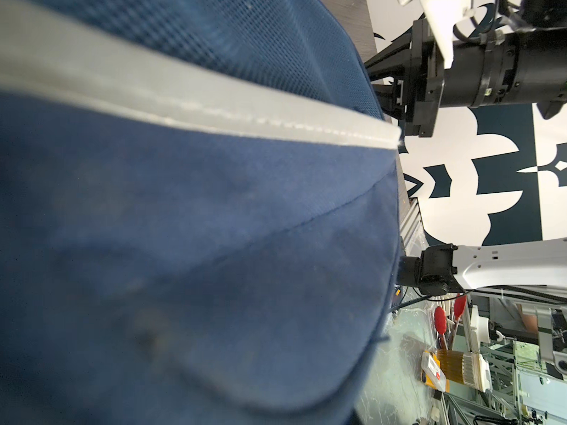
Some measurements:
camera range to the surface at 521,76: 18 centimeters
camera range to the surface at 425,268: 47 centimeters
camera range to the surface at 402,112: 23 centimeters
camera range to the surface at 549,191: 54 centimeters
camera range to the surface at 529,28: 17 centimeters
camera range to the surface at 487,64: 18 centimeters
the surface at 286,378 camera distance: 7 centimeters
